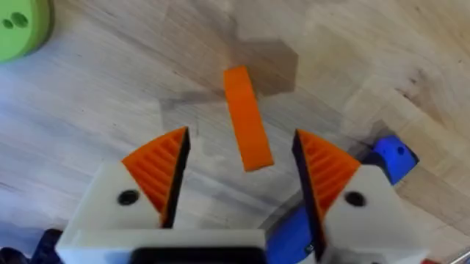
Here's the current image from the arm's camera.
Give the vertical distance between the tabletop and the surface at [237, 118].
about 2.5 in
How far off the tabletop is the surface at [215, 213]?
about 0.0 in
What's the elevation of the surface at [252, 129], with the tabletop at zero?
about 2.9 in
